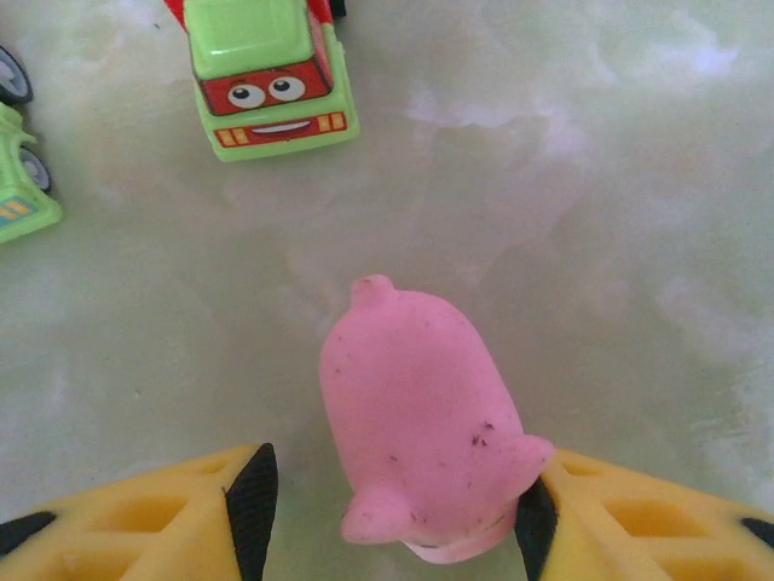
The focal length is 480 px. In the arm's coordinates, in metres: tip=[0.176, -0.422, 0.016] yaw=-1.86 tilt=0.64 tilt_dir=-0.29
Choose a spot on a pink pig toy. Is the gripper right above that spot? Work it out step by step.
Pink pig toy: pixel (439, 459)
Going straight down, the gripper lands at: (392, 438)
Error right in the picture ≈ 0.007 m
Error up in the picture ≈ 0.001 m
Picture right, in the arm's axes = (cos(yaw), sin(yaw)) = (cos(-1.86), sin(-1.86)) = (-0.285, -0.958)
Picture up, in the arm's axes = (-sin(yaw), cos(yaw)) = (0.958, -0.285)
Move = error right × picture right + error up × picture up = 0.007 × (-0.285, -0.958) + 0.001 × (0.958, -0.285) = (-0.001, -0.007) m
New position = tip + move = (0.176, -0.422) + (-0.001, -0.007) = (0.175, -0.429) m
Distance to move = √((-0.001)² + (-0.007)²) = 0.007 m
Lined up (within 0.02 m)? 0.007 < 0.02, so yes
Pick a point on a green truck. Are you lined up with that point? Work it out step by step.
Green truck: pixel (267, 57)
Going straight down, the gripper lands at: (392, 438)
Error right in the picture ≈ -0.021 m
Error up in the picture ≈ 0.064 m
Picture right, in the arm's axes = (cos(yaw), sin(yaw)) = (cos(-1.86), sin(-1.86)) = (-0.285, -0.958)
Picture up, in the arm's axes = (-sin(yaw), cos(yaw)) = (0.958, -0.285)
Move = error right × picture right + error up × picture up = -0.021 × (-0.285, -0.958) + 0.064 × (0.958, -0.285) = (0.067, 0.002) m
New position = tip + move = (0.176, -0.422) + (0.067, 0.002) = (0.243, -0.420) m
Distance to move = √(0.067² + 0.002²) = 0.067 m
Lined up (within 0.02 m)? 0.067 ≥ 0.02, so no
